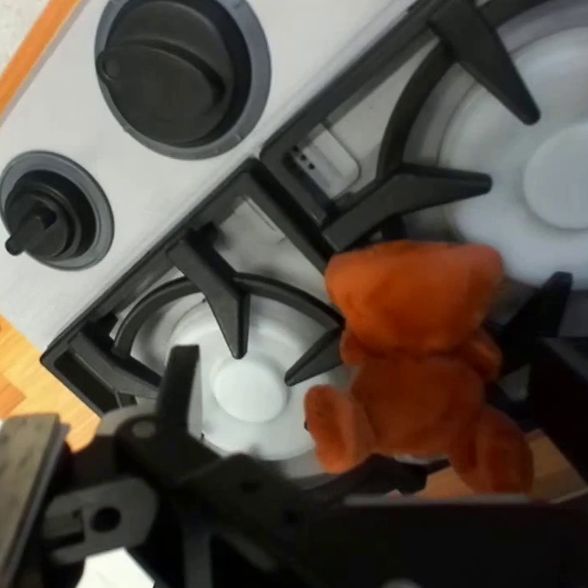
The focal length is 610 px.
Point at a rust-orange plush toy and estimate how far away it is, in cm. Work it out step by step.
Pixel: (410, 288)
Edge pixels: (417, 457), (430, 242)
Span in the image = √((430 - 417)² + (457 - 242)²) = 215 px
Actual span ≈ 5.9 cm
Depth = focal length · actual span / span in the image = 610 · 5.9 / 215 = 16.7 cm
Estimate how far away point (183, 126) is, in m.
0.188
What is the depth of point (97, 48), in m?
0.195
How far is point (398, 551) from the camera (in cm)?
7.5
